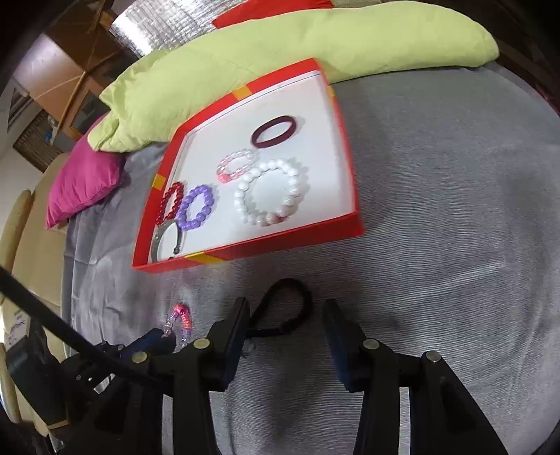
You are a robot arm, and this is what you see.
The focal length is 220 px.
Say the depth of pixel [109, 304]. Answer in millimeters. Roughly is fine.
267mm
Say the depth of pixel [438, 306]. Answer in millimeters. Roughly is fine.
101mm
Say the depth of pixel [222, 188]. Answer in millimeters. Roughly is fine.
219mm
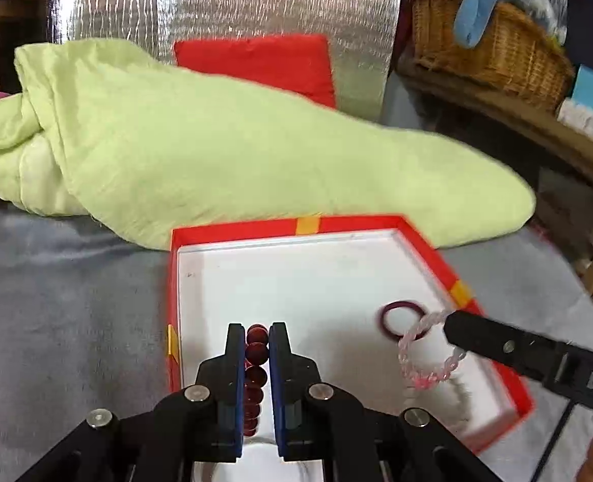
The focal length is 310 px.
Say the depth of pixel [45, 81]. Answer in millimeters. Roughly is fine.
214mm
Say the depth of pixel [153, 283]. Answer in millimeters. Roughly is fine.
274mm
Say the depth of pixel [281, 174]. Answer in millimeters. Roughly is fine.
306mm
